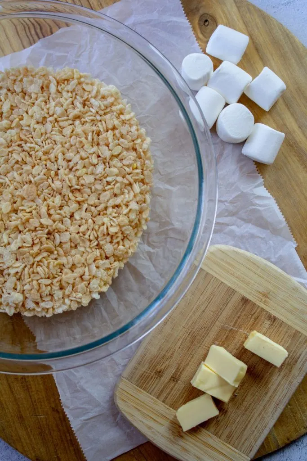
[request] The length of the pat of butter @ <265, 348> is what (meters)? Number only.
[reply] 0.031
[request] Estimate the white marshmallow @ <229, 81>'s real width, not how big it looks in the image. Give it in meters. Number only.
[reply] 0.027
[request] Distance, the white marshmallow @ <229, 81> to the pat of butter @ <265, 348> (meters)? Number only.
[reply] 0.201
